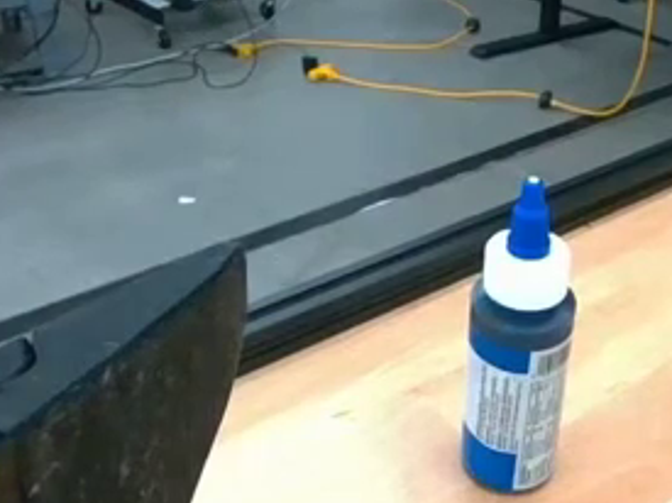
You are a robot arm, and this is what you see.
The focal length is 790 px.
the blue-capped bottle located at (x=521, y=299) range from camera:
24 cm
width (the blue-capped bottle located at (x=521, y=299)):
3 cm
